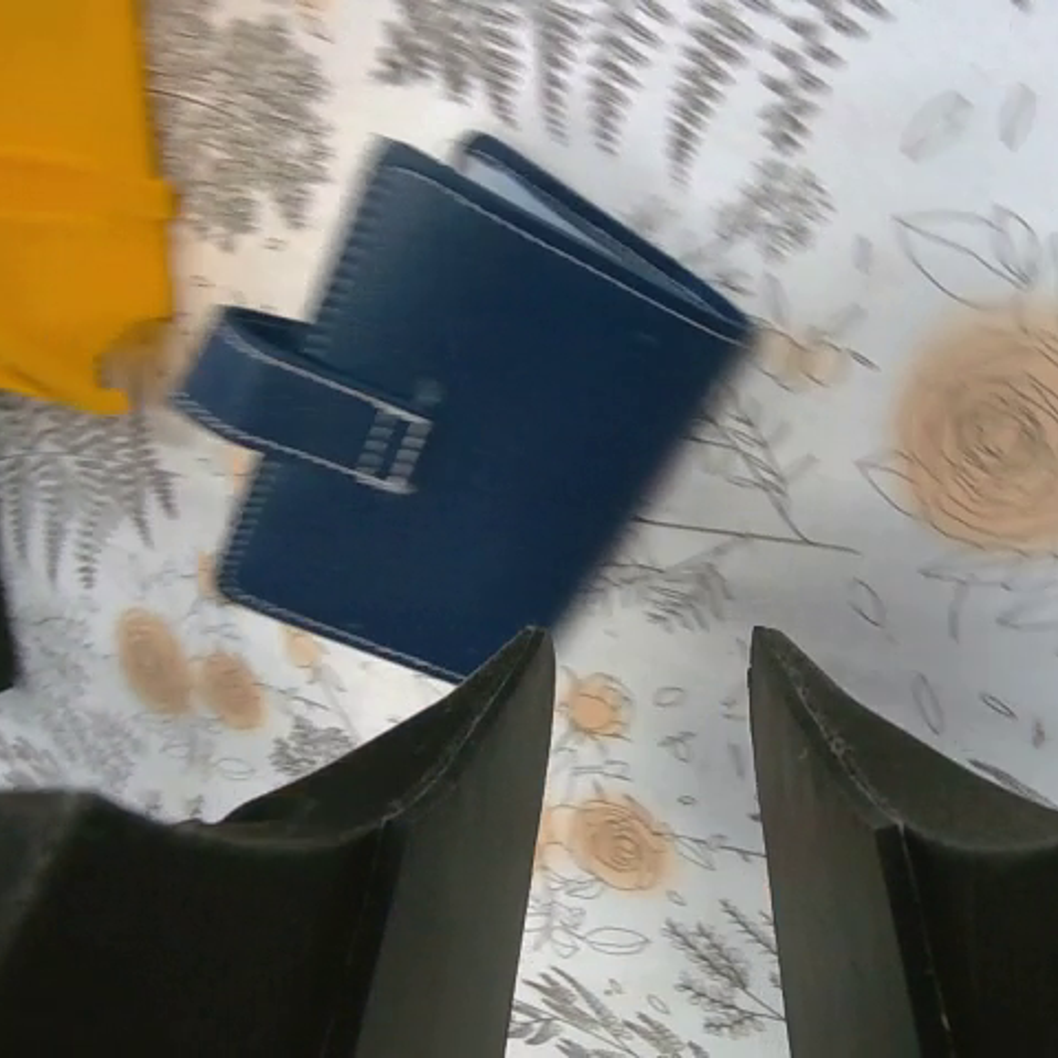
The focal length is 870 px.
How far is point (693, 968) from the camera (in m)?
0.226
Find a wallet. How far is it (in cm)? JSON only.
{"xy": [503, 364], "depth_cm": 15.8}
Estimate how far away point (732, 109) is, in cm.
16.7
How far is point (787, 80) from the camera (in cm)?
16.1
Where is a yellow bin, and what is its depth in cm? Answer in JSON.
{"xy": [62, 203], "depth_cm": 21.0}
